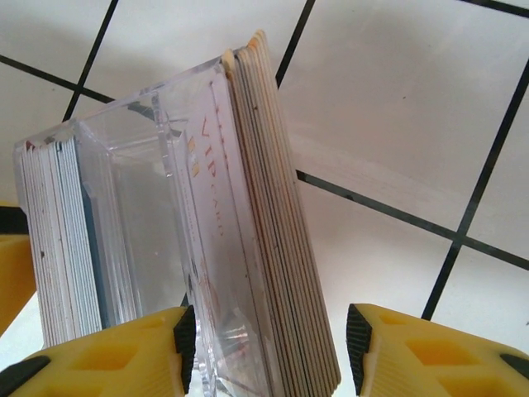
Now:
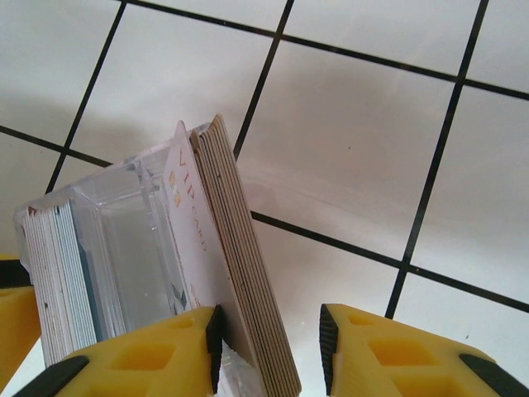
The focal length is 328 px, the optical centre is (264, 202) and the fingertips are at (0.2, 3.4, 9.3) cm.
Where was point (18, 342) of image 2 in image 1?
[14, 292]
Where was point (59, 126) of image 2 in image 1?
[72, 59]
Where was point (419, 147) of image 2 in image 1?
[488, 102]
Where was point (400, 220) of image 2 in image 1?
[458, 185]
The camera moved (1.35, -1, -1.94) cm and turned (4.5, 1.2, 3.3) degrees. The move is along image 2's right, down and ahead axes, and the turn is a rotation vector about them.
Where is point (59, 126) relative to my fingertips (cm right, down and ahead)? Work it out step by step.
Match in image 1: (72, 59)
Lens distortion: small
Without the rotation = (72, 59) rotated by (-4.5, -1.2, -3.3) degrees = (61, 98)
Shift in y = 98 − 126 = -28 px
Pixels from centre = 98 − 202 = -104 px
Depth = (focal length × move down − pixels from centre × move ahead) ÷ shift = (328 × (-1) − (-104) × (-1.94)) ÷ (-28) = (-328 − 201.76) ÷ (-28) = -529.76 ÷ (-28) = 18.9 cm
Right of the camera ≈ -12.0 cm
Down from the camera ≈ -4.4 cm
Offset = (right, down, depth) − fingertips = (-12.0, -4.4, 18.9) − (0.2, 3.4, 9.3) = (-12.2, -7.8, 9.6) cm
Is that point where the fingertips would close? no
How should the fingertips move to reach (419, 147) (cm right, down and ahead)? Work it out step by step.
Match in image 1: (488, 102)
Lens distortion: small
Without the rotation = (488, 102) rotated by (-4.5, -1.2, -3.3) degrees = (468, 119)
Shift in x = 468 − 419 = 49 px
Pixels from centre = 468 − 264 = 204 px
Depth = (focal length × move right − pixels from centre × move ahead) ÷ shift = (328 × 1.35 − 204 × (-1.94)) ÷ 49 = (442.8 − (-395.76)) ÷ 49 = 838.56 ÷ 49 = 17.1 cm
Right of the camera = (x − centre x) × depth ÷ focal length = (419 − 264) × 17.1 ÷ 328 = 8.1 cm
Down from the camera = (y − centre y) × depth ÷ focal length = (147 − 202) × 17.1 ÷ 328 = -2.9 cm
Offset = (right, down, depth) − fingertips = (8.1, -2.9, 17.1) − (0.2, 3.4, 9.3) = (7.9, -6.3, 7.8) cm
Is that point where the fingertips would close? no
